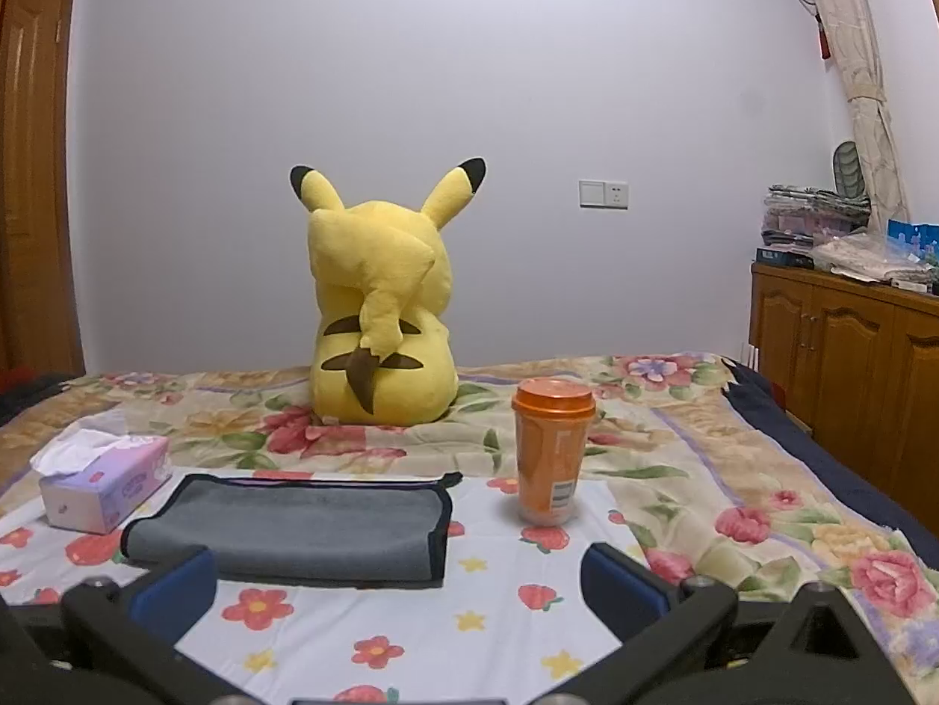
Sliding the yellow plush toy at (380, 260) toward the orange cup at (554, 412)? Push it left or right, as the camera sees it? Right
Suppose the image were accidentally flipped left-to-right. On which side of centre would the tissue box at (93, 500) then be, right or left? Right
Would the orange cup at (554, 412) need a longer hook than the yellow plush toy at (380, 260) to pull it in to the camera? No
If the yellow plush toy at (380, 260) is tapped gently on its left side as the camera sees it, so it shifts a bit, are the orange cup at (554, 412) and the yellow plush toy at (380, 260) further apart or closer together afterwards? Closer together
